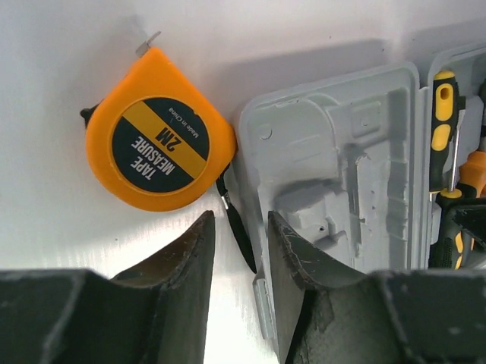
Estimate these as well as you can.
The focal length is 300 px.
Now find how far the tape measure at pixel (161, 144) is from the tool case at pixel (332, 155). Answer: Approx. 4.4 inches
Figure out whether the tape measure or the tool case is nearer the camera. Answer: The tape measure
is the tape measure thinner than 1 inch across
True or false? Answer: False
